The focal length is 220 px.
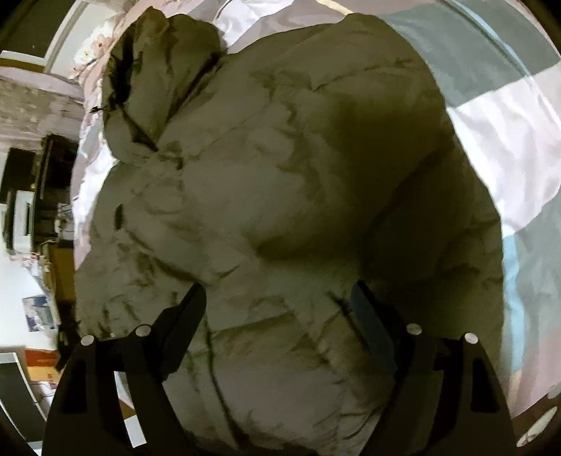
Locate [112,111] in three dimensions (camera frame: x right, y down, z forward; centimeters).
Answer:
(-28.3, -19.6, 25.1)

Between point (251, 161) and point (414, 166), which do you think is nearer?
point (414, 166)

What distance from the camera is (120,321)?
0.30 meters

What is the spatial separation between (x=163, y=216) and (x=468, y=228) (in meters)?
0.33

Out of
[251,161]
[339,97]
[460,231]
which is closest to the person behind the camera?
[460,231]

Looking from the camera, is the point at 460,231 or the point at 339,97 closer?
the point at 460,231

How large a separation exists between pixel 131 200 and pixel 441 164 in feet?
1.27

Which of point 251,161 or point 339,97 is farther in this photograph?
point 251,161

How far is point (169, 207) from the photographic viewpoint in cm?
25.7

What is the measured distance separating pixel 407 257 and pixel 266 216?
0.398ft

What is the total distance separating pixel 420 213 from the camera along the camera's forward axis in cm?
13.7

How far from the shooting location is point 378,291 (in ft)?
0.49

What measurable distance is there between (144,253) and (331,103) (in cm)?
30.2

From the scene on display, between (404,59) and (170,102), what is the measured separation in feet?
0.88

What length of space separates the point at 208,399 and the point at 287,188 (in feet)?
0.85

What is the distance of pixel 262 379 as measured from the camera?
0.574 ft

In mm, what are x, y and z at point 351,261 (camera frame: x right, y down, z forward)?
(54, 25, 161)

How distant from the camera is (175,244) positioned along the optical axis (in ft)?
0.82

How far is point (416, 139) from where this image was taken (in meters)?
0.13

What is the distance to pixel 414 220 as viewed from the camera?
140 mm

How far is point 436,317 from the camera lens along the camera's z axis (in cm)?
12.7

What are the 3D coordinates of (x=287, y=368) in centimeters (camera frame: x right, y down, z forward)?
(0.6, 12.5, 16.8)

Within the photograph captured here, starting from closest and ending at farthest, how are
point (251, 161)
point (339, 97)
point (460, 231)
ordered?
point (460, 231), point (339, 97), point (251, 161)
